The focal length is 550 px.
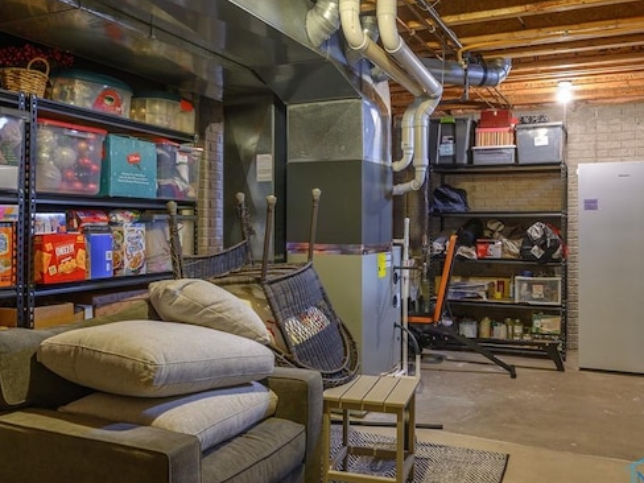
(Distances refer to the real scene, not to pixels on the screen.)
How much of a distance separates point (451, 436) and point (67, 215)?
2505 mm

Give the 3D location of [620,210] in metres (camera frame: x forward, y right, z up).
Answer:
(4.80, 2.66, 0.28)

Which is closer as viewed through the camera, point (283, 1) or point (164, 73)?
point (283, 1)

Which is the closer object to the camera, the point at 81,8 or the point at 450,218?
the point at 81,8

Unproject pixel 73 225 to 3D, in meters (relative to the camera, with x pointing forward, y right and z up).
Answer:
(3.11, -1.36, 0.09)

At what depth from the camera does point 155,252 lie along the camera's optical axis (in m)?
3.54

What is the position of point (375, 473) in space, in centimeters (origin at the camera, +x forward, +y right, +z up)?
(273, 27, -114)

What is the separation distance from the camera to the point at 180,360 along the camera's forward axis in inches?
66.7

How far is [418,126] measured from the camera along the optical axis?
4.38m

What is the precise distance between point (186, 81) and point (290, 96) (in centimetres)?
70

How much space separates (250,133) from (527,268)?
3264 millimetres

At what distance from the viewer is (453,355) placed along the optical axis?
17.7 ft

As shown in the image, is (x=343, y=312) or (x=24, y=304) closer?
(x=24, y=304)

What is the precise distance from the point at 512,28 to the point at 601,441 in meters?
2.70

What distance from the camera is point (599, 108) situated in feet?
18.3

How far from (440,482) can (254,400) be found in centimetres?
115

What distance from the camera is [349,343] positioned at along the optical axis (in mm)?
2965

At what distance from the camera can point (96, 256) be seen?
3.07 meters

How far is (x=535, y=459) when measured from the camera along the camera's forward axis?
2.88 m

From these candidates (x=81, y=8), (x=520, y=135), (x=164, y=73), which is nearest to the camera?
(x=81, y=8)

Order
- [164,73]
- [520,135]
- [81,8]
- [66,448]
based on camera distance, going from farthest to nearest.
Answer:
[520,135]
[164,73]
[81,8]
[66,448]

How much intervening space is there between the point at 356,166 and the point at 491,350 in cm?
277

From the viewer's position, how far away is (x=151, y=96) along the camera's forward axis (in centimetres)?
354
